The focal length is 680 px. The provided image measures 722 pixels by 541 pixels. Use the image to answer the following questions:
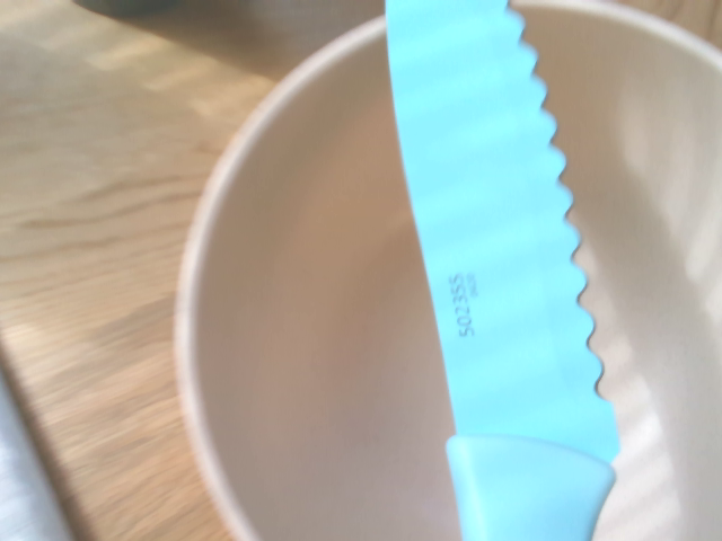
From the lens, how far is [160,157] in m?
0.251

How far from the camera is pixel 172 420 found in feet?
0.761

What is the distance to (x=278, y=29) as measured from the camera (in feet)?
0.870

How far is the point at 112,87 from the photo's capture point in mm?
256

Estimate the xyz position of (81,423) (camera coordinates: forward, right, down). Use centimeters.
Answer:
(23.0, -9.4, 5.3)

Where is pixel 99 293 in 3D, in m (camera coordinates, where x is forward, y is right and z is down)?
(0.239, -0.091, 0.010)

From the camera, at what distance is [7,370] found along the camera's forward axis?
23.2 cm

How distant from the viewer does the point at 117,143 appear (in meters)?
0.251

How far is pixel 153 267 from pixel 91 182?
3.9cm

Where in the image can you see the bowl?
(306, 373)

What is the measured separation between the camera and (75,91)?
25.4 centimetres

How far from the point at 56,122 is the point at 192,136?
0.159 ft

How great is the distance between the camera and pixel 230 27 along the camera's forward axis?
26.4 centimetres

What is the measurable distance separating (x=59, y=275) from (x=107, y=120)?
60mm

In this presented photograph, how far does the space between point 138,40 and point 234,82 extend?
4.0 centimetres
